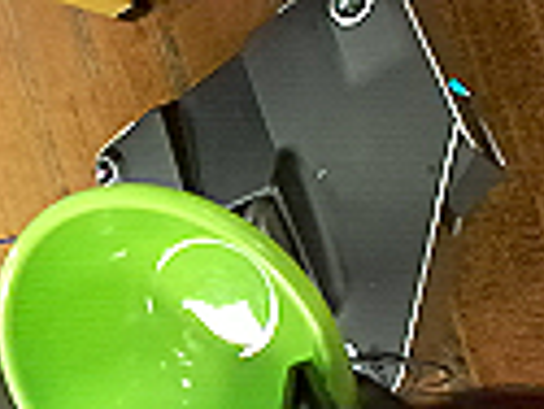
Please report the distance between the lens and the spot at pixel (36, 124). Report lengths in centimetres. Around 134.7 centimetres.
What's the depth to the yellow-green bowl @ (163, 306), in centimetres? Around 17.4 centimetres.
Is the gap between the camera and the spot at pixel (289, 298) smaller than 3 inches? No.
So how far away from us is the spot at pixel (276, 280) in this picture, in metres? Around 0.141 metres.
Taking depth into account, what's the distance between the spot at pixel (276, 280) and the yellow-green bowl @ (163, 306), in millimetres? Around 63 millimetres.
